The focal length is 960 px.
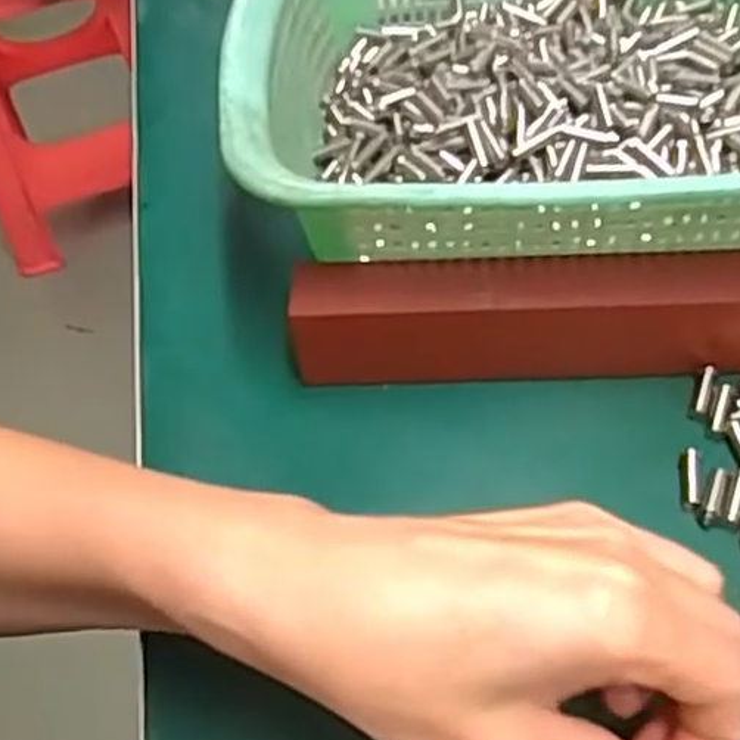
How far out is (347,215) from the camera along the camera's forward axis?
32.3 centimetres

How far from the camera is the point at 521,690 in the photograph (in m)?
0.206

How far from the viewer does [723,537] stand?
29.3cm

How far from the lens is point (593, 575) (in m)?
0.203

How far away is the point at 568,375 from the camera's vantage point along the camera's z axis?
13.52 inches

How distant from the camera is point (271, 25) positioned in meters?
0.377

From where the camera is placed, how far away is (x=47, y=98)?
187.8 cm

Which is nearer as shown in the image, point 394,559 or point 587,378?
point 394,559

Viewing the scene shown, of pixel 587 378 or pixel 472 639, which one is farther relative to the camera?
pixel 587 378

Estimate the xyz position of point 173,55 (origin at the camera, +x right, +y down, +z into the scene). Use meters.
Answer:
(-0.097, -0.157, 0.490)

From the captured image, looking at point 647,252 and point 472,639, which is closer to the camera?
point 472,639

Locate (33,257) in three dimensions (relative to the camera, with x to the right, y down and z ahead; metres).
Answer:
(-0.522, -0.174, 1.543)

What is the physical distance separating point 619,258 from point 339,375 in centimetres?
10.8

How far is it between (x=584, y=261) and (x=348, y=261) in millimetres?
83

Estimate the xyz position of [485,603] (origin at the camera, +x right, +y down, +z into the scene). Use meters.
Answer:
(0.026, 0.051, 0.205)

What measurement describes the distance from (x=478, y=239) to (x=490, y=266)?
0.039ft

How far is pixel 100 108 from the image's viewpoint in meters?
1.895

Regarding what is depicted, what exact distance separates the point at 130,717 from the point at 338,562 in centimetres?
57.7

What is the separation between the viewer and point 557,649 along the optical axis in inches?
7.84

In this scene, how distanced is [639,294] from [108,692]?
56.8cm

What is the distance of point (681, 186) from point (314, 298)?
0.413ft
